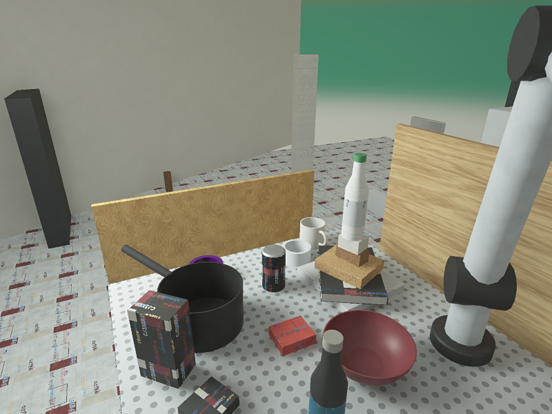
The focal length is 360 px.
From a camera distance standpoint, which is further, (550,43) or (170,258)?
(170,258)

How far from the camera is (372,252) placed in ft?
3.65

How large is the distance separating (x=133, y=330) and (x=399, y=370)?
21.30 inches

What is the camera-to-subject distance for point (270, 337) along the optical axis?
84.6 cm

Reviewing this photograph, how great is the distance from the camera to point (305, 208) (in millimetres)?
1583

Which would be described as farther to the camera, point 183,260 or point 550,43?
point 183,260

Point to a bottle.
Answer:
(329, 378)

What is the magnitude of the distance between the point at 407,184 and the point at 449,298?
640mm

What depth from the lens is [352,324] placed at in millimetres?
840

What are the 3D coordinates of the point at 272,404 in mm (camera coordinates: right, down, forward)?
(-7, 380, 689)

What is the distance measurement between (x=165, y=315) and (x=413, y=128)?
40.15 inches

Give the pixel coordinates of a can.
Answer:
[273, 268]

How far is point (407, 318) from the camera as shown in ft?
2.99

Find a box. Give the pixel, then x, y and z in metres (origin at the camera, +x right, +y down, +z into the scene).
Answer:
[163, 337], at (-0.212, 0.245, 0.672)

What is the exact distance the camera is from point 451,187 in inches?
45.46

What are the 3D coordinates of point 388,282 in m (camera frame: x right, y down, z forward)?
(0.317, 0.214, 1.012)

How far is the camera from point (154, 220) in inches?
50.88

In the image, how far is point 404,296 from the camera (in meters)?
0.99

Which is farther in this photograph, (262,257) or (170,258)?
(170,258)

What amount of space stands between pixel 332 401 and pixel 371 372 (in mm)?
236
